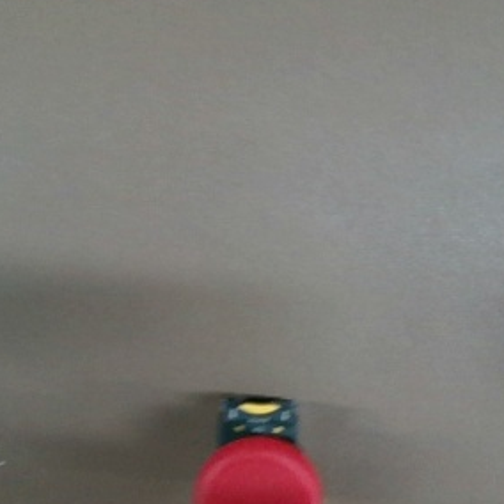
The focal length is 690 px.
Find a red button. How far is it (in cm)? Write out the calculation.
Pixel: (259, 496)
Edges: (196, 498), (322, 498)
Size in pixels = 322 - 196 = 126 px
Real size ~ 3.8 cm
Depth = focal length * real size / size in pixels = 690 * 3.8 / 126 = 20.8 cm
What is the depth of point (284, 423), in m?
0.241
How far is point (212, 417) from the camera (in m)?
0.279
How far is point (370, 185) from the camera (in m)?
0.272
